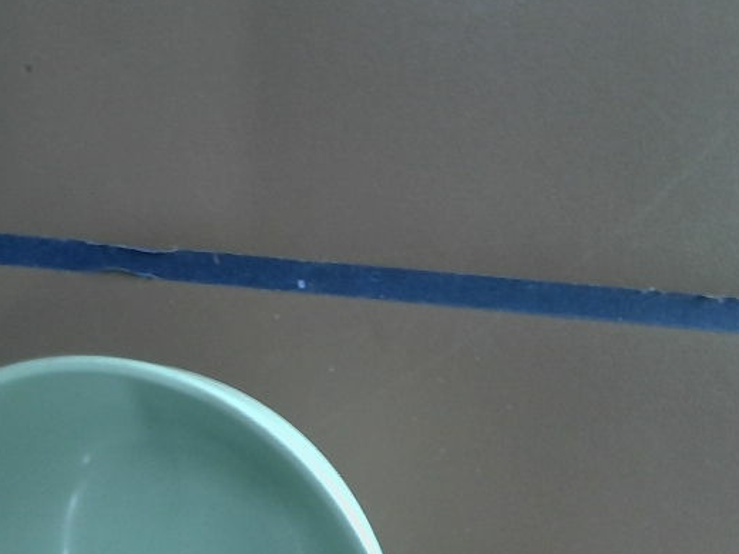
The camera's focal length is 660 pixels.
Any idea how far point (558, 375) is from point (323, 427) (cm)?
7.0
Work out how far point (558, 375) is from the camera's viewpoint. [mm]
193
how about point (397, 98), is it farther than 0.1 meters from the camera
yes
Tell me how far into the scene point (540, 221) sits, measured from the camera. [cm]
19.4
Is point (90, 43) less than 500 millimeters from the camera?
yes
